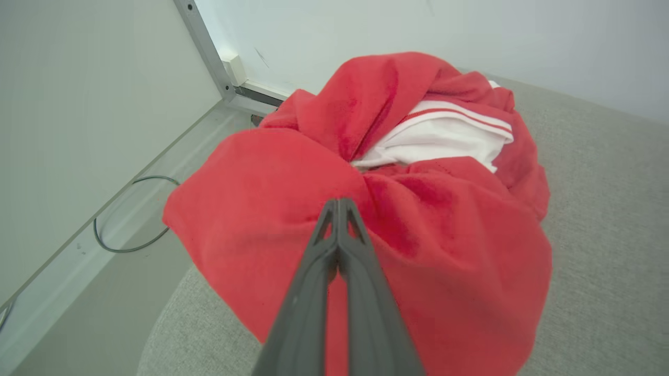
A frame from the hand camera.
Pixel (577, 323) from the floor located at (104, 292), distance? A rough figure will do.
approximately 0.82 metres
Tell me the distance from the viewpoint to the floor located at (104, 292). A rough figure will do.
approximately 0.57 metres
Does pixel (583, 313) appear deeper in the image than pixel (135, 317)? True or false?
false
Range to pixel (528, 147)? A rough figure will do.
approximately 0.18 metres
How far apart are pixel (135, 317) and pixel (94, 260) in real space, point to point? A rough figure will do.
approximately 0.22 metres
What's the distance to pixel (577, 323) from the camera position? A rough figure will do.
approximately 0.15 metres
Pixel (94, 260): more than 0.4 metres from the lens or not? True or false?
true
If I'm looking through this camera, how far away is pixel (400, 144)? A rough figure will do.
approximately 0.16 metres
